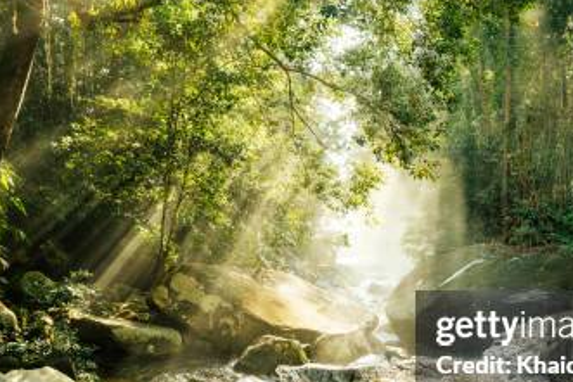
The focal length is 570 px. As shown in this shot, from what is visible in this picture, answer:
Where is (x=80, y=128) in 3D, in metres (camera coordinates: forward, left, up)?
(12.17, 4.25, 1.27)

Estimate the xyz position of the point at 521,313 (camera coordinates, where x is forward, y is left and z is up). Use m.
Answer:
(12.87, -5.53, -2.89)

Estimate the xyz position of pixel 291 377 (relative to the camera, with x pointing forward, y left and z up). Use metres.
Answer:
(7.94, -0.08, -2.67)

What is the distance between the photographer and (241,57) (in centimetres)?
1084

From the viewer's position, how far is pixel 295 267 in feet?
82.2

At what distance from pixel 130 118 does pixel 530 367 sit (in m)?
9.77

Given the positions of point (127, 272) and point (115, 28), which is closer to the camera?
point (115, 28)

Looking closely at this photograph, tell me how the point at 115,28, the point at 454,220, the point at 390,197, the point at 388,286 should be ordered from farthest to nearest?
the point at 390,197 > the point at 388,286 > the point at 454,220 > the point at 115,28

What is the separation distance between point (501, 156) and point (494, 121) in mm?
1364

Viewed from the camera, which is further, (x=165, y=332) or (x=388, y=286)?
(x=388, y=286)

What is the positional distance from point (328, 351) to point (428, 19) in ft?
22.9

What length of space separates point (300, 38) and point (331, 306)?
8.11 metres

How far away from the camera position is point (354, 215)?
1335 cm

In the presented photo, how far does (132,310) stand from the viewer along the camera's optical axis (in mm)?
12527

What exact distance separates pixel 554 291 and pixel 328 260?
2212 centimetres

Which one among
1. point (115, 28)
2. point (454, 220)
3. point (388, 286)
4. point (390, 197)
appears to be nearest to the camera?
point (115, 28)

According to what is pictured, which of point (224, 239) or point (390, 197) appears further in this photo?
point (390, 197)

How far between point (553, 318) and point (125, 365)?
8.65 metres

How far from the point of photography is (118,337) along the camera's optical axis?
10.7 m

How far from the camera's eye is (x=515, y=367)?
34.1 feet

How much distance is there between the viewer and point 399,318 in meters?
18.2

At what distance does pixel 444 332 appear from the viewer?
14605 mm

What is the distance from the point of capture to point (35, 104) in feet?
55.5
